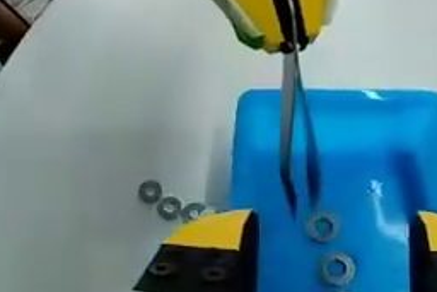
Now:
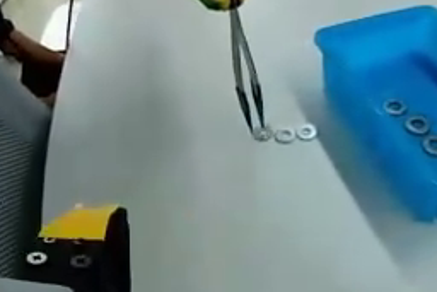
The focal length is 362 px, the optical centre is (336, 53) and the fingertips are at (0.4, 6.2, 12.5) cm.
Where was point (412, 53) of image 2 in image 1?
[396, 151]
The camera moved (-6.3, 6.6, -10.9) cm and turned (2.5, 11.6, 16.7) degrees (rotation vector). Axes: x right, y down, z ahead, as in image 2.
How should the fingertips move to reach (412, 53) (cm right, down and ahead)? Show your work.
Same point in image 1: (396, 151)
Lens distortion: small
With the camera's turn undone = (396, 151) rotated by (-2.5, -11.6, -16.7) degrees = (351, 155)
Shift in y = 155 - 53 = 102 px
Pixels from centre = 155 - 53 = 102 px
Depth = (focal length * move down - pixels from centre * move ahead) / shift = (362 * 6.6 - 102 * (-10.9)) / 102 = (2389.2 - (-1111.8)) / 102 = 3501 / 102 = 34.3 cm
Right of the camera = (x - centre x) * depth / focal length = (412 - 336) * 34.3 / 362 = 7.2 cm
Down from the camera = (y - centre y) * depth / focal length = (53 - 53) * 34.3 / 362 = 0.0 cm
Offset = (right, down, depth) - fingertips = (7.2, 0.0, 34.3) - (0.4, 6.2, 12.5) = (6.8, -6.2, 21.8) cm
Between the fingers? no
